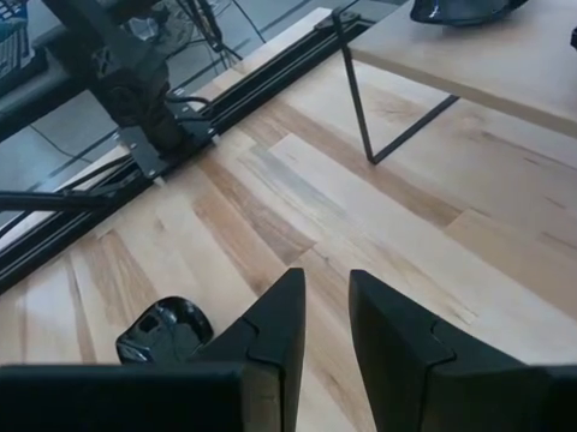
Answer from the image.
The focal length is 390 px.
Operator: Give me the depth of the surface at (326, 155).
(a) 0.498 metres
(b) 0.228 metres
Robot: (a) 0.498 metres
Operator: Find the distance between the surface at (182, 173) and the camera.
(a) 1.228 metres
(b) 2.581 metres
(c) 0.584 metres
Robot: (c) 0.584 metres
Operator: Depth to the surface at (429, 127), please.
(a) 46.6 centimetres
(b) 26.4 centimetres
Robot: (a) 46.6 centimetres
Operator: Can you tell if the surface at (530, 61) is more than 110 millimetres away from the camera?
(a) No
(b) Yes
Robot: (b) Yes
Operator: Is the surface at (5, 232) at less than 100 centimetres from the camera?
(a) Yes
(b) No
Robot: (a) Yes
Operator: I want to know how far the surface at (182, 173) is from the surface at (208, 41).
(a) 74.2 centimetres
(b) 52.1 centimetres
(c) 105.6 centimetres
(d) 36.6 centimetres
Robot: (c) 105.6 centimetres
